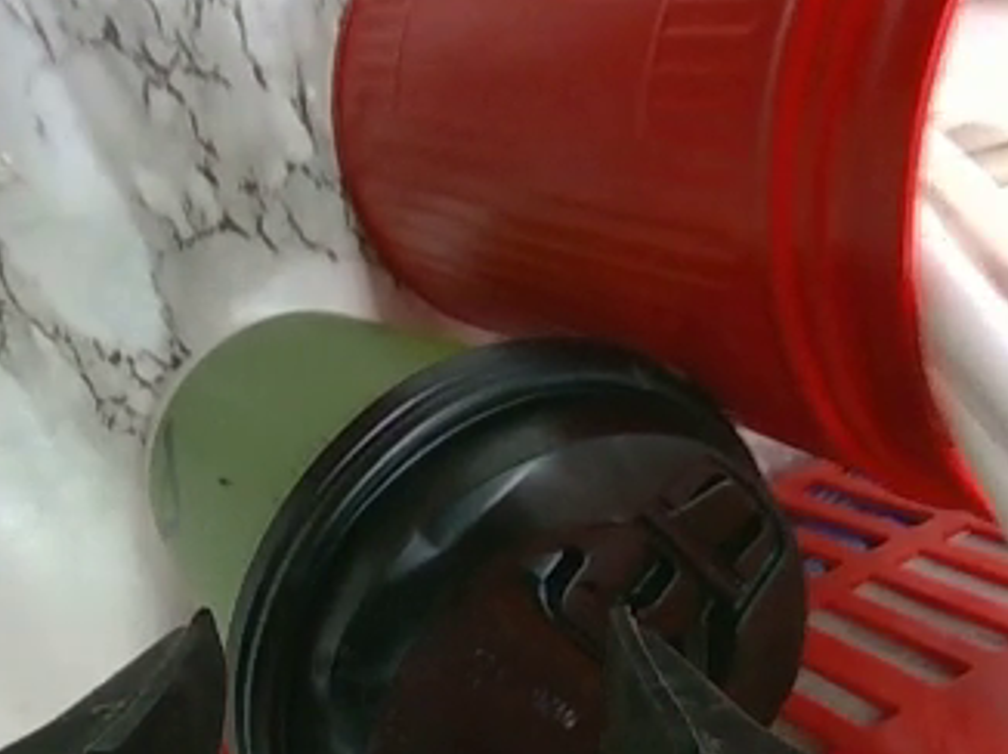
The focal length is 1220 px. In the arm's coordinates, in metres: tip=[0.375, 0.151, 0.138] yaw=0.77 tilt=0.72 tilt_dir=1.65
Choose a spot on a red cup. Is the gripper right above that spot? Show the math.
Red cup: pixel (641, 50)
Spot straight below the gripper: (386, 631)
Offset right in the picture ≈ 0.048 m
Offset up in the picture ≈ 0.069 m
Picture right, in the arm's axes = (cos(yaw), sin(yaw)) = (cos(0.77), sin(0.77)) = (0.718, 0.696)
Picture up, in the arm's axes = (-sin(yaw), cos(yaw)) = (-0.696, 0.718)
Move = offset right × picture right + offset up × picture up = 0.048 × (0.718, 0.696) + 0.069 × (-0.696, 0.718) = (-0.014, 0.083) m
Goal = tip + move = (0.375, 0.151) + (-0.014, 0.083) = (0.361, 0.234) m
Distance to move = √((-0.014)² + 0.083²) = 0.084 m
Lined up (within 0.02 m)? 0.084 ≥ 0.02, so no
